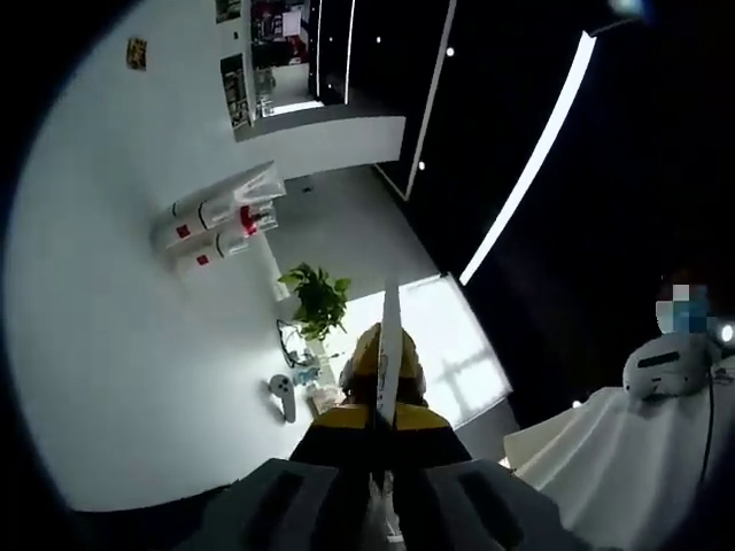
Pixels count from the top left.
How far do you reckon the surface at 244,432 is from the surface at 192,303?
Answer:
Approx. 8.4in.
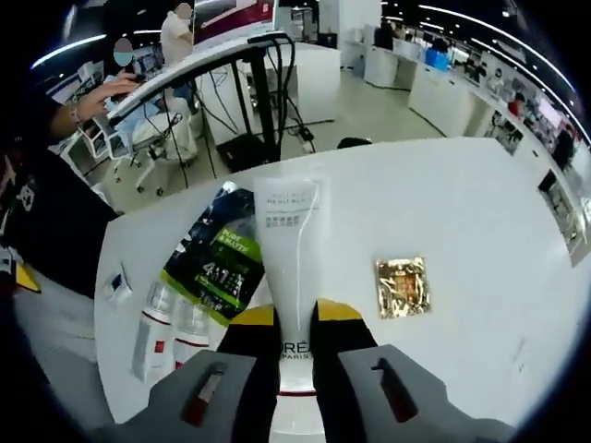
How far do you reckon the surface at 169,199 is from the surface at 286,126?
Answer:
Approx. 66.7in.
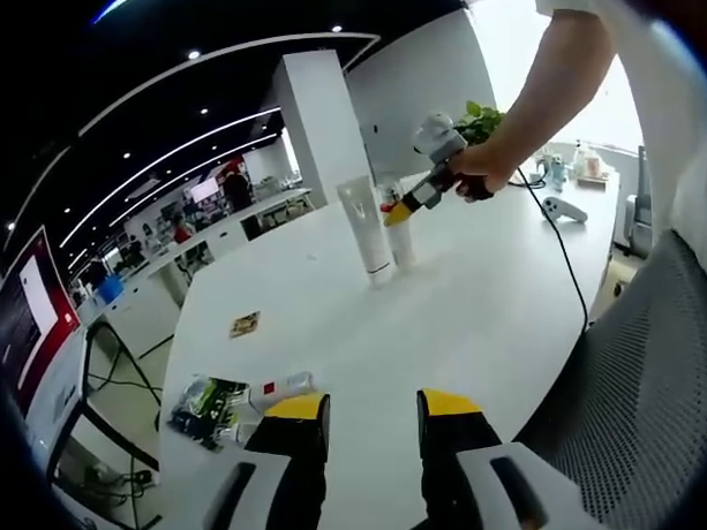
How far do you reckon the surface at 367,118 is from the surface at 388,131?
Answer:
Approx. 20.5in.
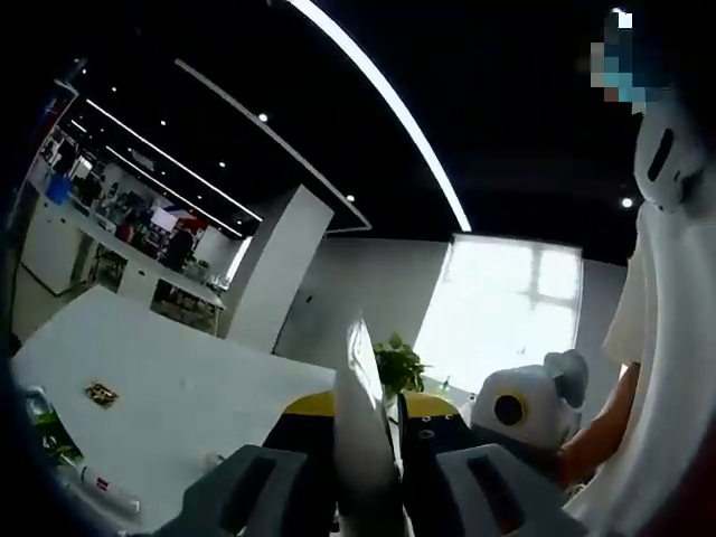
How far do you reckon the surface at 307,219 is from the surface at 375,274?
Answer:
Approx. 49.5in.
